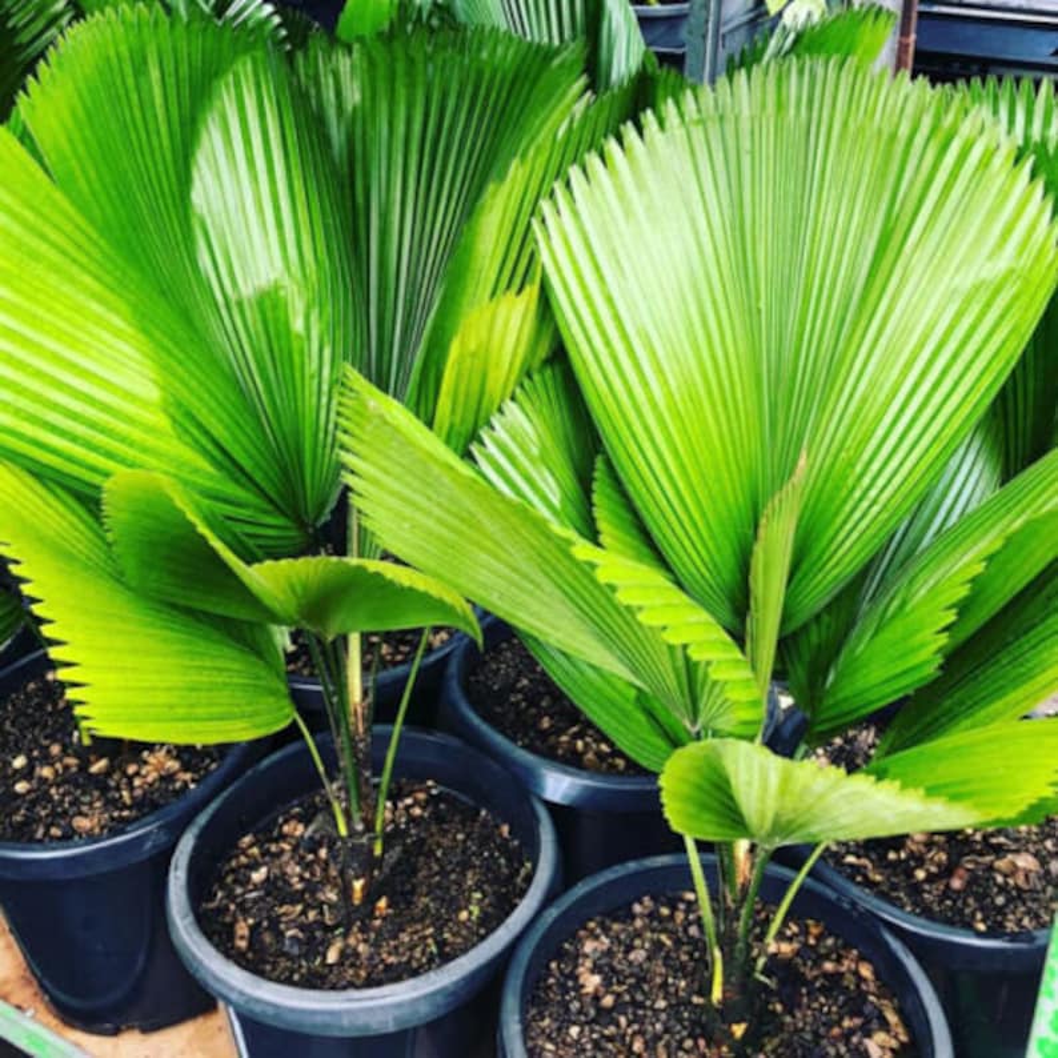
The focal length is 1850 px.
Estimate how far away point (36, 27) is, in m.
0.899
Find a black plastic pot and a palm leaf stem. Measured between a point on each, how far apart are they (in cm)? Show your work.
Black plastic pot: pixel (678, 880), depth: about 89.0 cm
Palm leaf stem: pixel (393, 745), depth: about 87.3 cm
Offset across the image: about 15.2 cm
Depth offset = 89.0 - 87.3 = 1.7 cm
Distance = sqrt(offset across the image^2 + depth offset^2) = sqrt(15.2^2 + 1.7^2) = 15.3 cm
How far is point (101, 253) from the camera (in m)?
0.727
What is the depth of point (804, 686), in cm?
75.0
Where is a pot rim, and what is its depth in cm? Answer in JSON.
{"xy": [661, 869], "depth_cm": 88.6}
